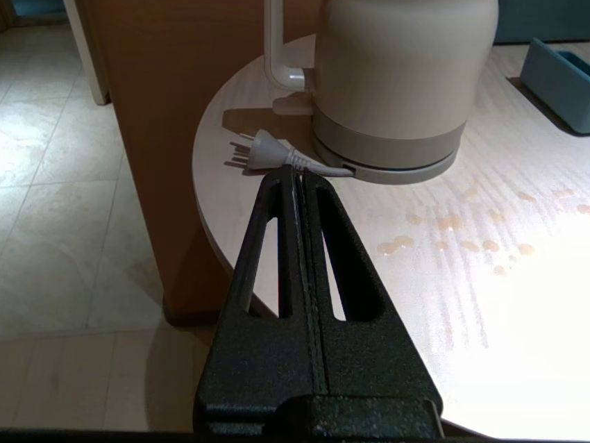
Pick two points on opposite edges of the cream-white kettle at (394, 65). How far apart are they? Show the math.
True span ≈ 18.2 cm
Edges: (265, 65), (483, 65)
Span in the image = 483 - 265 = 218 px
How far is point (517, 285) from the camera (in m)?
0.34
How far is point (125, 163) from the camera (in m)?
1.72
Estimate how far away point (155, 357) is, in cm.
115.9
